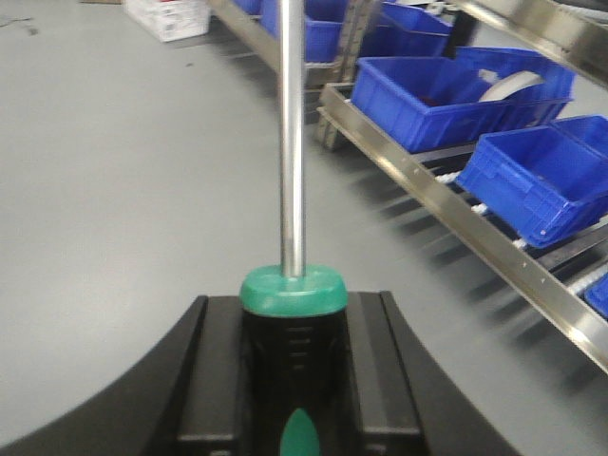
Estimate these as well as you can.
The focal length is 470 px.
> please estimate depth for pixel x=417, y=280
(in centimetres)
155.2 cm.
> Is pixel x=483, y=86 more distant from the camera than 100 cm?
Yes.
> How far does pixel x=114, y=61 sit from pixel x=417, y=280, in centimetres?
171.4 cm.
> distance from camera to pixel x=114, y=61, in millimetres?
2244 mm.
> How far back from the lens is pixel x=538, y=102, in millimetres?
1702 mm.
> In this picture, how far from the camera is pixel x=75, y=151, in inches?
68.2 in.
